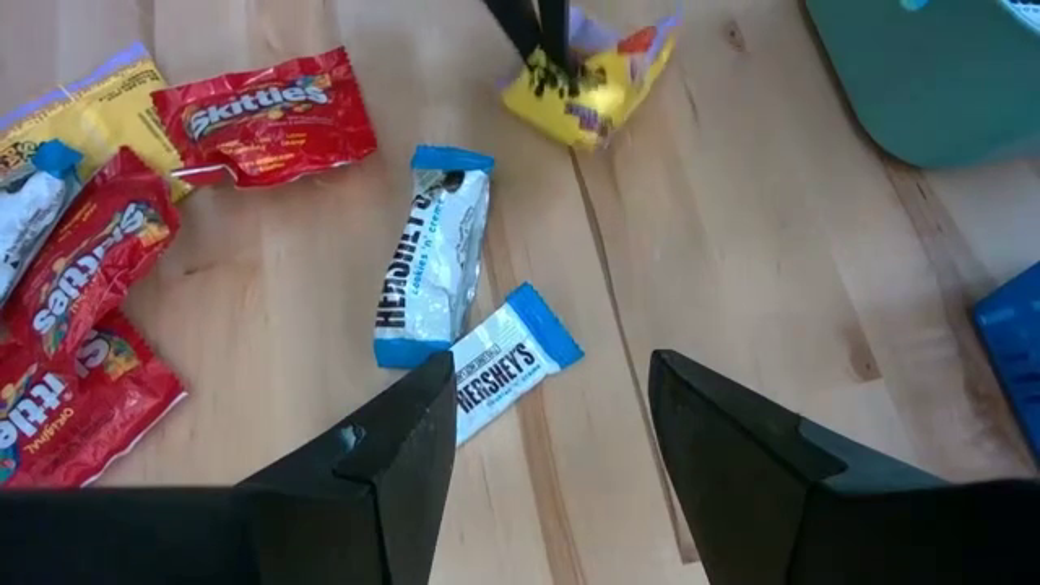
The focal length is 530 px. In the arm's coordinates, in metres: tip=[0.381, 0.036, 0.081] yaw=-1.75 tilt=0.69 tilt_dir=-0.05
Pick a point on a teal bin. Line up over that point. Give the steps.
Teal bin: at (936, 59)
Where the gripper would land: (571, 419)
Offset right in the picture ≈ 0.114 m
Offset up in the picture ≈ 0.103 m
Picture right, in the arm's axes = (cos(yaw), sin(yaw)) = (cos(-1.75), sin(-1.75)) = (-0.178, -0.984)
Picture up, in the arm's axes = (-sin(yaw), cos(yaw)) = (0.984, -0.178)
Move = offset right × picture right + offset up × picture up = 0.114 × (-0.178, -0.984) + 0.103 × (0.984, -0.178) = (0.081, -0.131) m
New position = tip + move = (0.381, 0.036) + (0.081, -0.131) = (0.462, -0.095) m
Distance to move = √(0.081² + (-0.131)²) = 0.154 m
Already lined up (within 0.02 m)? 0.154 ≥ 0.02, so no
